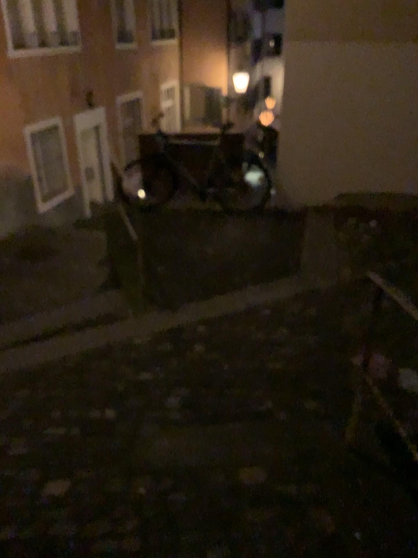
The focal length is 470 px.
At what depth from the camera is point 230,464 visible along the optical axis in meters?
1.92

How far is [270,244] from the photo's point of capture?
4836 mm

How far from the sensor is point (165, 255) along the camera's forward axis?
15.4 ft

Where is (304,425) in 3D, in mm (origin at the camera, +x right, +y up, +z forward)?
(450, -707, 2186)

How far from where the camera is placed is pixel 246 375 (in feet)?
8.91

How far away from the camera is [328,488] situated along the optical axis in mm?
1759

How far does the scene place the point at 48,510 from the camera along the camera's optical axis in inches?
67.7

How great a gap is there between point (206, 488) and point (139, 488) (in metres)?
0.26

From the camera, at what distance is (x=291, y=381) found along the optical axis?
2.65m

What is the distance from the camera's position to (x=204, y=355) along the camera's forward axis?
9.64ft

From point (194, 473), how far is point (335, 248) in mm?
3054

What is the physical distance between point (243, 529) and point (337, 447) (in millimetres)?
602

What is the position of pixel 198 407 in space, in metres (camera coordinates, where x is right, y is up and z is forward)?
(-0.05, -0.69, 2.40)

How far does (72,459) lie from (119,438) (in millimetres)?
231

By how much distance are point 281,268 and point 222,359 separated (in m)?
1.55

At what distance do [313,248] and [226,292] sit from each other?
1.15 metres

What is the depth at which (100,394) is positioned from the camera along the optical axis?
2555 millimetres

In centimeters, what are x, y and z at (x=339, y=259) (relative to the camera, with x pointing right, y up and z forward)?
(118, 12, 422)
